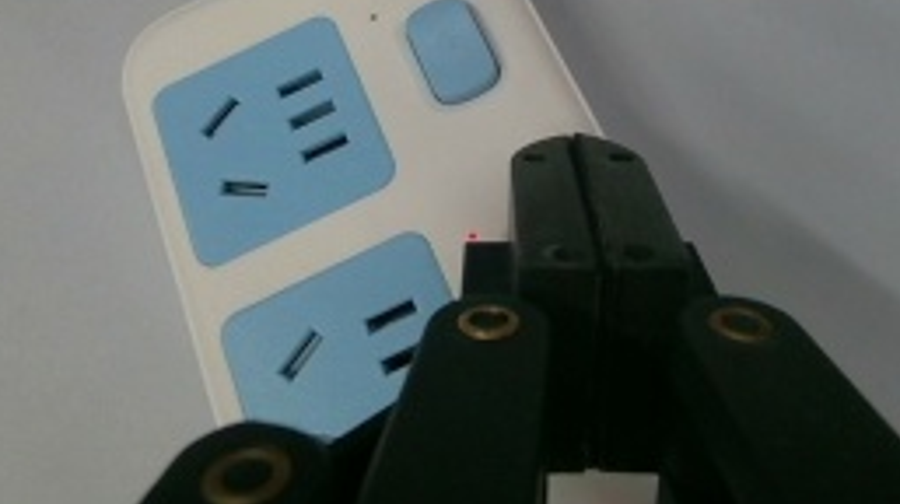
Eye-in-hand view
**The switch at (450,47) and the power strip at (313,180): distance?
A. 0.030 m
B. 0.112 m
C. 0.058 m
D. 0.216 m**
A

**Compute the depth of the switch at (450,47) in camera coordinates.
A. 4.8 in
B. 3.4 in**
A

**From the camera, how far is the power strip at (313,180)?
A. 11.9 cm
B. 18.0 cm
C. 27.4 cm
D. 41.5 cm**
A

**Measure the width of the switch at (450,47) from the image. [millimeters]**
11 mm

